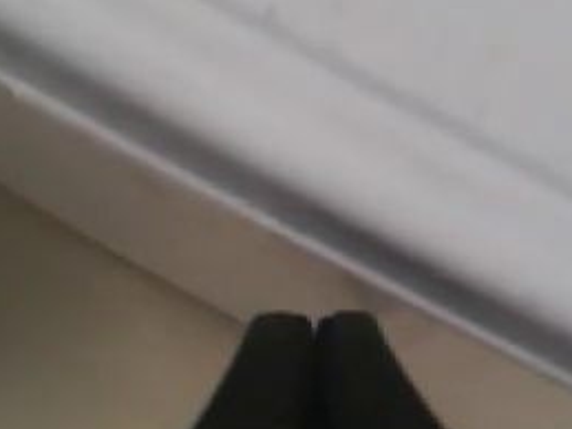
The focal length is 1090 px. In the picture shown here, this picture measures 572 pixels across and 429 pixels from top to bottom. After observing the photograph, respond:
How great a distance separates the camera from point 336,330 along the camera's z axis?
0.367 feet

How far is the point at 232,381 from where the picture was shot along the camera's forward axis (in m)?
0.101

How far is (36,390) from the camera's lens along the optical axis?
152 millimetres

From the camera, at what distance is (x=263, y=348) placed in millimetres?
108

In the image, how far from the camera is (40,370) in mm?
153

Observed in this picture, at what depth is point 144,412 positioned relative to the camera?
154 mm

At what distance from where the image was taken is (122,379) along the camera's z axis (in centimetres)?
15.5

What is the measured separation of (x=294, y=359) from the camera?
0.105m

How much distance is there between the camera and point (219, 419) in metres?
0.094
